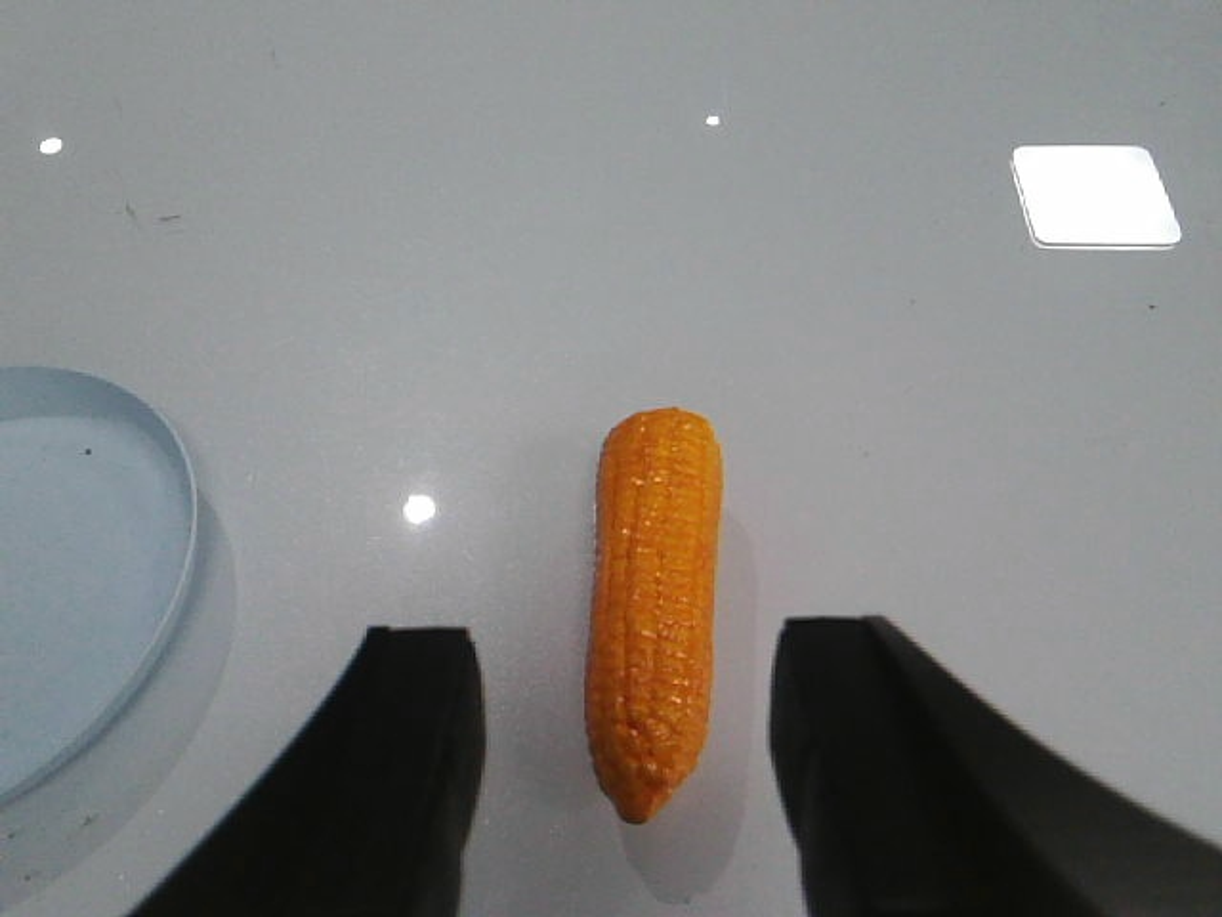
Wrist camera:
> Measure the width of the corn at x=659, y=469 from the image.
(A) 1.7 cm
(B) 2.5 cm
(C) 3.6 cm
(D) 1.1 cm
C
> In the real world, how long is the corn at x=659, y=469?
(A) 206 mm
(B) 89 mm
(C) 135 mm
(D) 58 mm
C
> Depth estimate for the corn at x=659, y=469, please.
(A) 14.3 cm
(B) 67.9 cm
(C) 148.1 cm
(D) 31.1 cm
D
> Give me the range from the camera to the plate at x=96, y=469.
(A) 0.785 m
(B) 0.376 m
B
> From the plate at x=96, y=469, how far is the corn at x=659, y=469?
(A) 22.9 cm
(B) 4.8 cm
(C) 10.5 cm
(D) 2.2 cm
A
